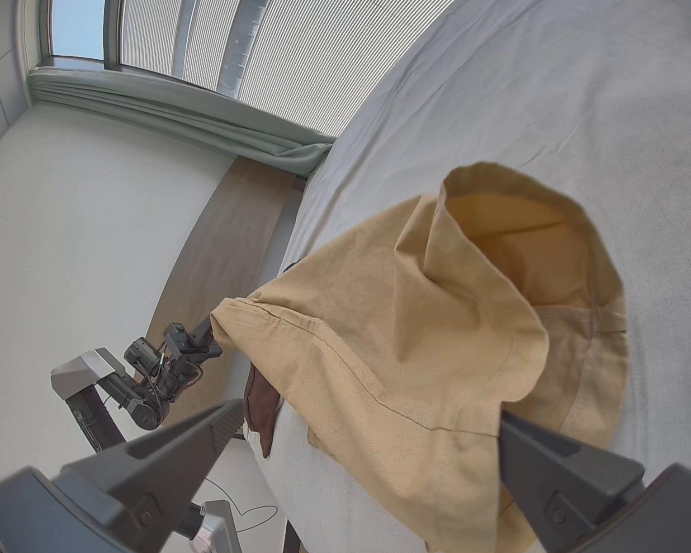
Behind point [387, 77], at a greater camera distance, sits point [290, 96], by 28 centimetres.
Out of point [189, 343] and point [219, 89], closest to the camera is point [189, 343].
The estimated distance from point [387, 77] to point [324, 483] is 119 centimetres.
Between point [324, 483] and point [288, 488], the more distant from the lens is point [288, 488].
